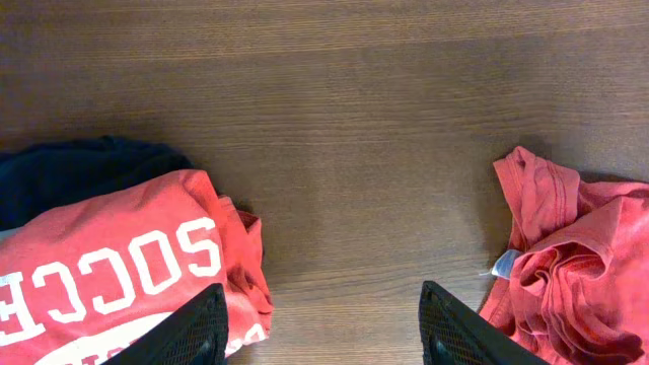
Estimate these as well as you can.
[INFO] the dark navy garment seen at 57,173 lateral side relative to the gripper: left
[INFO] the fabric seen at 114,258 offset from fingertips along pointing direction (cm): 12.3
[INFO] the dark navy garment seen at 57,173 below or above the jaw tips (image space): above
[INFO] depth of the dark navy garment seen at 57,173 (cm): 33.0
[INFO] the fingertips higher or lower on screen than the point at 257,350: higher
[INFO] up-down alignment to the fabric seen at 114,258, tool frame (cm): down 8.5
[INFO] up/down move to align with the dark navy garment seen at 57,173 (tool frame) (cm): down 6.5
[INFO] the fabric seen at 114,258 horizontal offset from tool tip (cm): left 15.8
